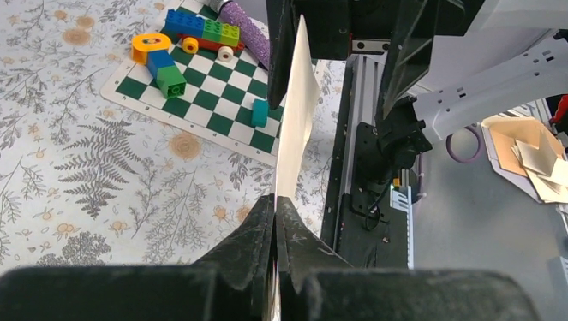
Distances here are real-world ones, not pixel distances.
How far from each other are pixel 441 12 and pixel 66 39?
556mm

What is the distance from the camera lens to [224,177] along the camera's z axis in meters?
0.550

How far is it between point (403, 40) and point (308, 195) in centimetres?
38.1

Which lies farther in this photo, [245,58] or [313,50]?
[245,58]

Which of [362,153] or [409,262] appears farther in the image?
[362,153]

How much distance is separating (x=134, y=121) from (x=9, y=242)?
0.222 metres

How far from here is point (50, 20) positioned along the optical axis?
59.1 cm

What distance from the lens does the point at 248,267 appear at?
0.077m

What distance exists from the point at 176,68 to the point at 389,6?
40.5cm

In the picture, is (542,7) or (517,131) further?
(517,131)

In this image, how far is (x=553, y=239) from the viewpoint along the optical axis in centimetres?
73.7

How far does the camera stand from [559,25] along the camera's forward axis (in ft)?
1.246

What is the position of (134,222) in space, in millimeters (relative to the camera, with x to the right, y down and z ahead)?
(-192, 79, 468)

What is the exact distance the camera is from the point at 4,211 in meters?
0.421

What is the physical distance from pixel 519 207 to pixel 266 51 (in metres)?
0.599

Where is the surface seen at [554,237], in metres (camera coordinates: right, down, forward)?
(0.544, 0.155, 0.739)

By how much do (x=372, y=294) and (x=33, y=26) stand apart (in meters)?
0.711

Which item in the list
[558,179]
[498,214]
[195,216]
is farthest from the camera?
[558,179]

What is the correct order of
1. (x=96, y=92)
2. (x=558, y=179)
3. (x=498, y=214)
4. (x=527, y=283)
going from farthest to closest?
(x=558, y=179)
(x=498, y=214)
(x=527, y=283)
(x=96, y=92)

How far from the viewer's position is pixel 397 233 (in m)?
0.602

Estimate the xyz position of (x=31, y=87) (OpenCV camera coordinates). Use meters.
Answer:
(-0.361, -0.104, 0.516)

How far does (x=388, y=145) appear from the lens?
554mm

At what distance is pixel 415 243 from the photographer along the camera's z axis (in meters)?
0.606
